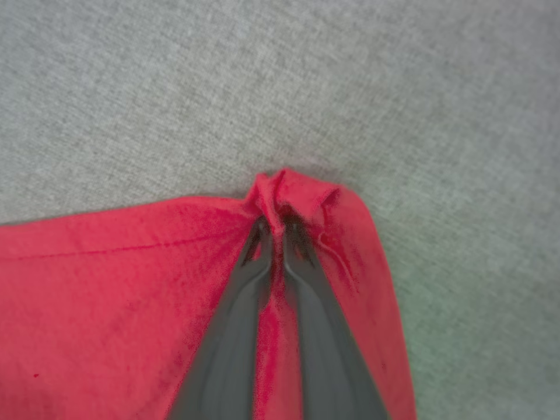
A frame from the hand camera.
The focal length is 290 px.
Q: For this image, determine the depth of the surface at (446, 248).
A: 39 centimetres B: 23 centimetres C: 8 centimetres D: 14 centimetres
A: C
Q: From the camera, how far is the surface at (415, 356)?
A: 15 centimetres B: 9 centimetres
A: B
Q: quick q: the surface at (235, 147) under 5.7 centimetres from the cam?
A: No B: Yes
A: A
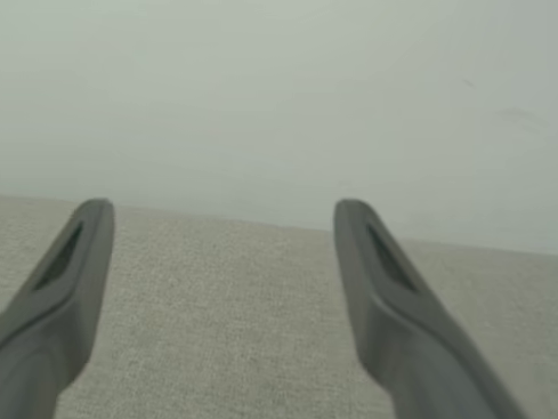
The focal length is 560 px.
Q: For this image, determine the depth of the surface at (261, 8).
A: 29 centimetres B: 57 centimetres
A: B
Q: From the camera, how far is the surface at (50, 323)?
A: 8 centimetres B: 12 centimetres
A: A
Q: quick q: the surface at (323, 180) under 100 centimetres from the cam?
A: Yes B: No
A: A
